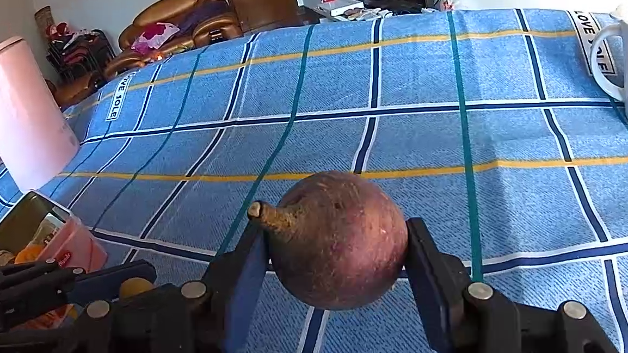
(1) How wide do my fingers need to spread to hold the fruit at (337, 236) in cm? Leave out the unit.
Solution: 4.3
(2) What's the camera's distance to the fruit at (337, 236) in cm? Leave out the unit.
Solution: 9.2
